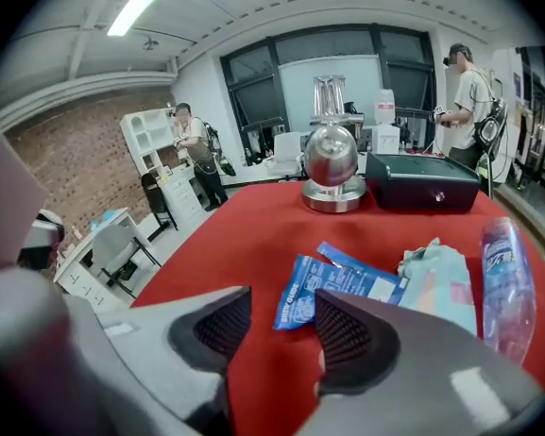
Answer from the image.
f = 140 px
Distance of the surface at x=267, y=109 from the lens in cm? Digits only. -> 218
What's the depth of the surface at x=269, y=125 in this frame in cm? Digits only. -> 231
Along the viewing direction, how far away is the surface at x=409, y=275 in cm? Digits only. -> 11
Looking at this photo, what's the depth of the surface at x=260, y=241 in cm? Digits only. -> 25
